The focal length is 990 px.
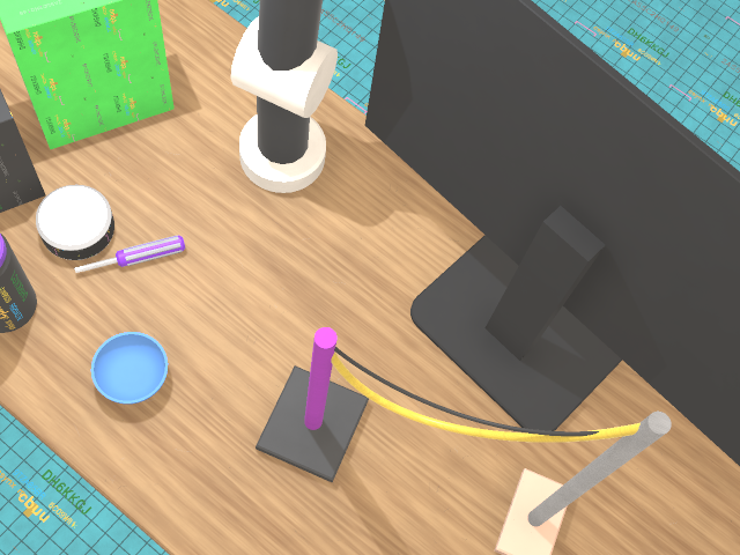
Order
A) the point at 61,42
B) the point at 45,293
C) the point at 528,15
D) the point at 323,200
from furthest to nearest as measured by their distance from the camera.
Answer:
1. the point at 323,200
2. the point at 45,293
3. the point at 61,42
4. the point at 528,15

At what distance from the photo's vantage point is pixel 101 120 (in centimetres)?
120.3

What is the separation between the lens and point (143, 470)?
3.487 feet

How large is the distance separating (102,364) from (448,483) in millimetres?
401

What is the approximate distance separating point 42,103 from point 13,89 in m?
0.14

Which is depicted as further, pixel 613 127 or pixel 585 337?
pixel 585 337

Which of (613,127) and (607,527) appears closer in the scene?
(613,127)

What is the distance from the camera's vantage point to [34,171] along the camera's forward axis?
113.0cm

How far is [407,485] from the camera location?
1.08m

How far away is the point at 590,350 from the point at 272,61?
49.0 centimetres

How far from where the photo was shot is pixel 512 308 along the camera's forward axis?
1.07m

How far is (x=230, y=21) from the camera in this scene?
1.31 metres

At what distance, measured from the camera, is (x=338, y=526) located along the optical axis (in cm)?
105.7

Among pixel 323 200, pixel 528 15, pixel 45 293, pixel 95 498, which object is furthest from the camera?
pixel 95 498

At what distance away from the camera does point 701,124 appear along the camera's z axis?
7.778ft

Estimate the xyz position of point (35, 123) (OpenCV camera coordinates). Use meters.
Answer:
(-0.412, -0.190, 1.223)

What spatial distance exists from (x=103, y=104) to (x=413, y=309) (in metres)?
0.44

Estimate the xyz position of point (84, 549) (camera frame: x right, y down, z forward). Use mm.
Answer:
(-529, 505, 1844)

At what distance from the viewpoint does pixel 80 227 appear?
3.719ft

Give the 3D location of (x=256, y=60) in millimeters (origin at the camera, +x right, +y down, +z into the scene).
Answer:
(-118, -225, 1031)

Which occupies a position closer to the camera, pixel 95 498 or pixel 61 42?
pixel 61 42

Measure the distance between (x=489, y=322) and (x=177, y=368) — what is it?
0.36 metres

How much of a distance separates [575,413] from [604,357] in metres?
0.07
